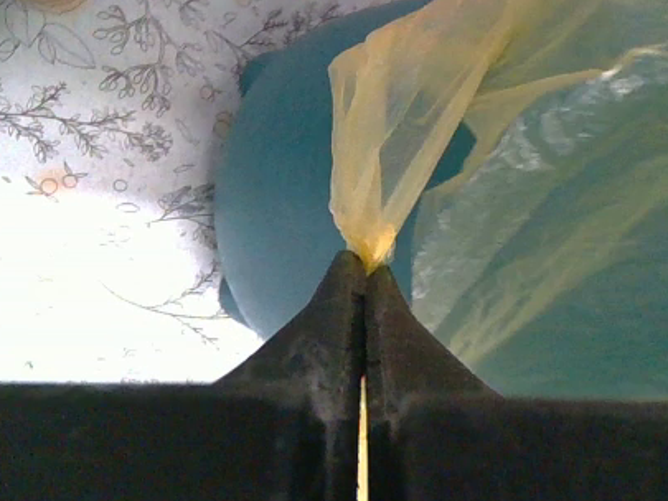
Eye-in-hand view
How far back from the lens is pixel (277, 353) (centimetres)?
9.2 centimetres, roughly.
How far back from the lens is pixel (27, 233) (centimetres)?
28.4 centimetres.
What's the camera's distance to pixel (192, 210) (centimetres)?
33.1 centimetres from the camera.
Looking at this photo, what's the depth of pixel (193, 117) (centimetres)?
32.3 centimetres from the camera.
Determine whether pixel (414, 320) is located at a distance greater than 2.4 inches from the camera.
Yep
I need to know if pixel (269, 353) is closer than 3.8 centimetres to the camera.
Nope
